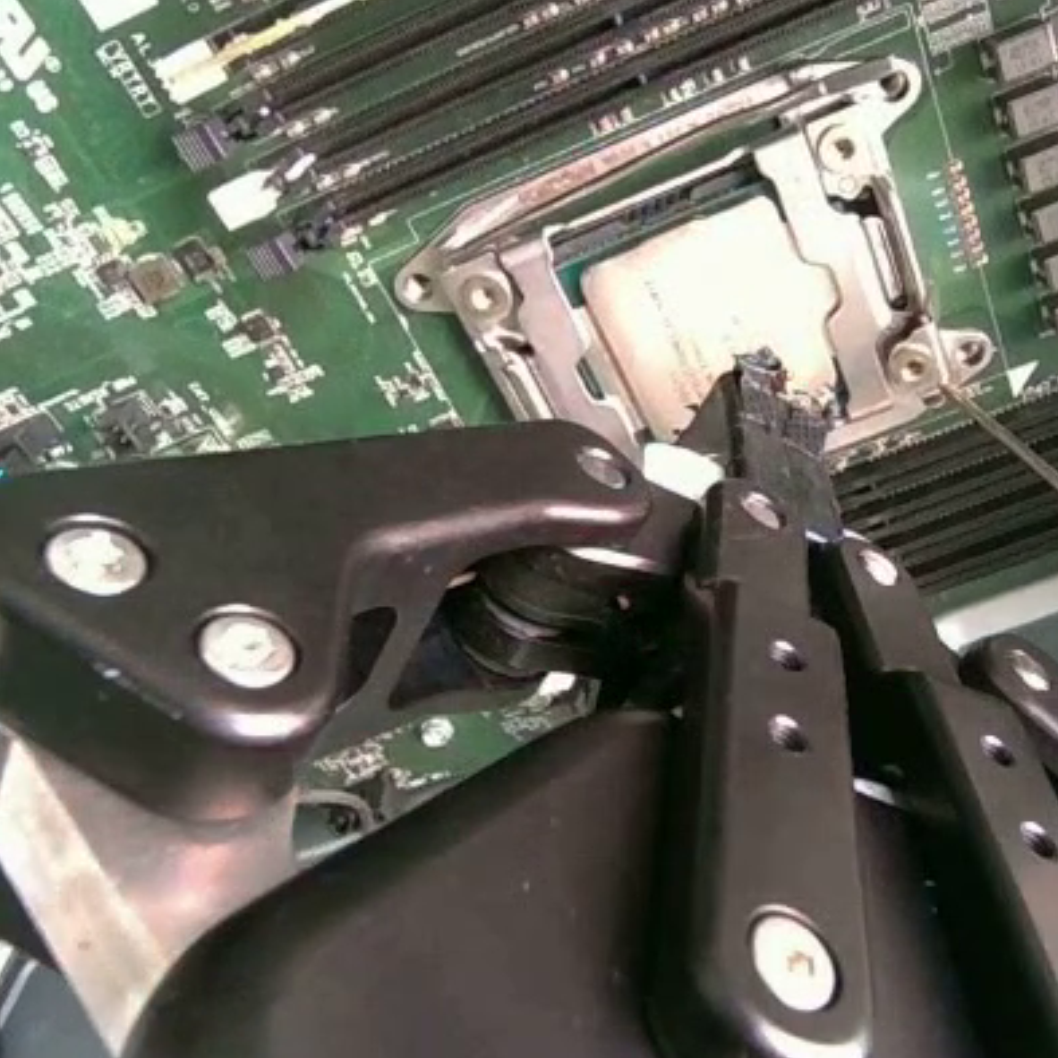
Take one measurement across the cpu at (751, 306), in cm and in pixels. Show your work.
Physical span ≈ 4.3 cm
Endpoints: (614, 357), (831, 277)
Apparent span = √((831 - 614)² + (357 - 277)²) = 231 px
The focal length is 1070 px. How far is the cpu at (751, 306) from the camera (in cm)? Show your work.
Distance from the camera = focal length · physical span / apparent span = 1070 · 4.3 / 231 = 19.9 cm
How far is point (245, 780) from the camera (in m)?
0.07
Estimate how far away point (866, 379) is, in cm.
20.8
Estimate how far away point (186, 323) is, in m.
0.20
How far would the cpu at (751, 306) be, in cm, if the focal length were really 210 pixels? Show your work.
Distance from the camera = focal length · physical span / apparent span = 210 · 4.3 / 231 = 3.9 cm
